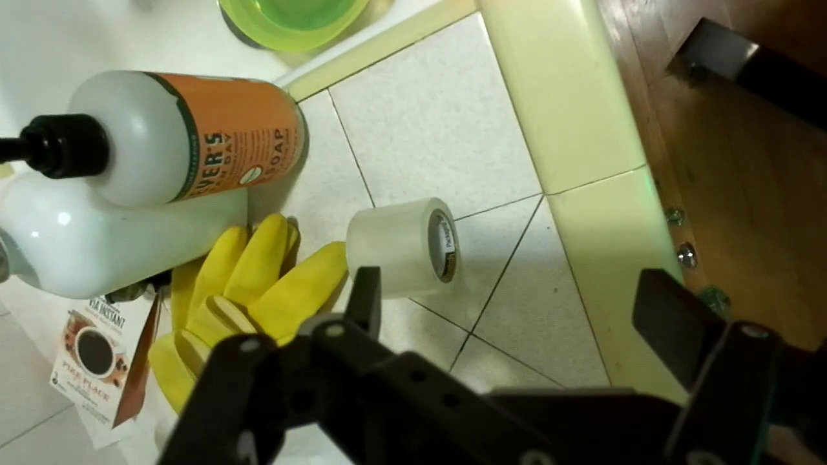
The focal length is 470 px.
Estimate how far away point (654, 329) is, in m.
0.15
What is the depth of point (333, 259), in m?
0.32
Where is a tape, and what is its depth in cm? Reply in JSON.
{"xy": [400, 234], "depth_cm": 26.0}
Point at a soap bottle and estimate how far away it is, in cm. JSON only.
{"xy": [168, 137], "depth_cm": 22.0}
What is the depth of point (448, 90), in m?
0.28
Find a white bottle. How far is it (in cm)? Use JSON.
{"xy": [84, 246], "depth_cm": 24.2}
